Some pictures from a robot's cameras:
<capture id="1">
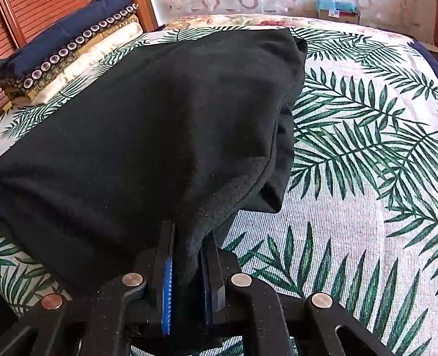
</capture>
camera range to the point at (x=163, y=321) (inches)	3
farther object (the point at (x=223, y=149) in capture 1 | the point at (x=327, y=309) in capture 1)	point at (x=223, y=149) in capture 1
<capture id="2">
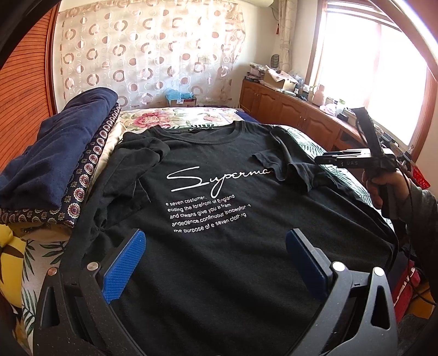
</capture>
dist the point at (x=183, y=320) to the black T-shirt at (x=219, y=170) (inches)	8
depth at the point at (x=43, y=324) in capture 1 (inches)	2
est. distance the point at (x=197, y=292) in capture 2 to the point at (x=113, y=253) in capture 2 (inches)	3
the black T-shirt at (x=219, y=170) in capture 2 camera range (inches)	11
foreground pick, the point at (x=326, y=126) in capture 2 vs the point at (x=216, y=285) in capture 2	point at (x=216, y=285) in capture 2
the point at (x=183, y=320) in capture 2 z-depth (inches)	4
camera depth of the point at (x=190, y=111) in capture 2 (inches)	48
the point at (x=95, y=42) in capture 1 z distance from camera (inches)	15
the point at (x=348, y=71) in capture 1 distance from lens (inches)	10
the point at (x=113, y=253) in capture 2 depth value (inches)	3
